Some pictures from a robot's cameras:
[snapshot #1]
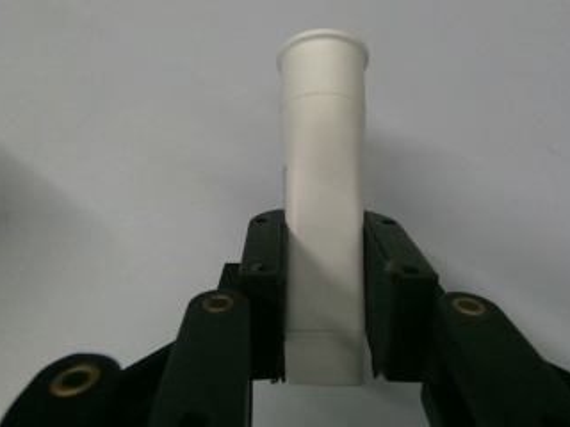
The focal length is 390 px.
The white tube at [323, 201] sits 0.093 metres from the camera.
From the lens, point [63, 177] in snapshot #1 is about 0.173 metres away.
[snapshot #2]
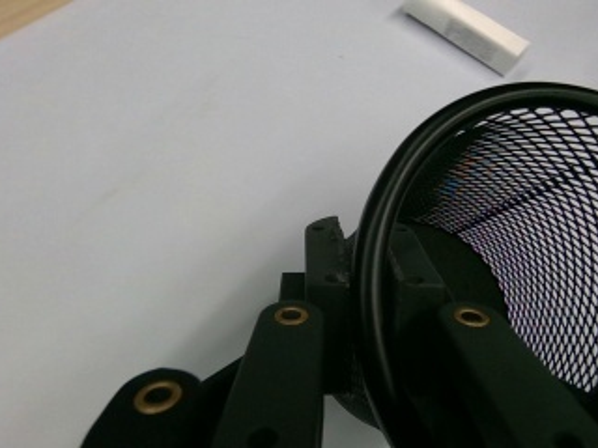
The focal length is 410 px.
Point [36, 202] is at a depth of 0.233 metres.
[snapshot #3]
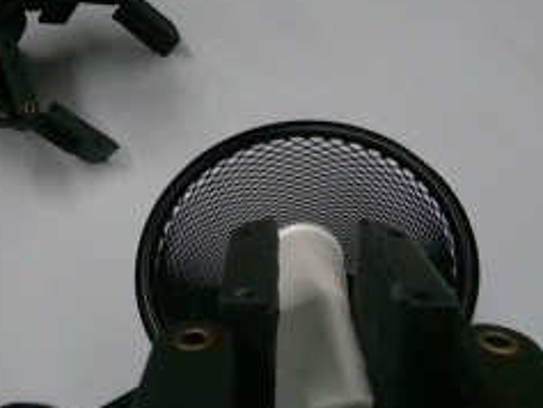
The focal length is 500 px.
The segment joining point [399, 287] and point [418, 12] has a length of 0.306 metres.
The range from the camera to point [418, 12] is 0.337 metres.
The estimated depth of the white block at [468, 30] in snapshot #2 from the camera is 0.271 metres.
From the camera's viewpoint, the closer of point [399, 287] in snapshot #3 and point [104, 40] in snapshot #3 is point [399, 287] in snapshot #3.
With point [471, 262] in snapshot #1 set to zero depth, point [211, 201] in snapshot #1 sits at 0.024 metres.
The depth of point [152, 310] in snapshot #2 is 0.206 metres.
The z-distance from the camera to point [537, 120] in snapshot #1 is 0.152 metres.
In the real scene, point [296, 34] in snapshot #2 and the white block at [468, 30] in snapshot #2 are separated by 0.120 metres, point to point.
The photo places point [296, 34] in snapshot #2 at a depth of 0.292 metres.
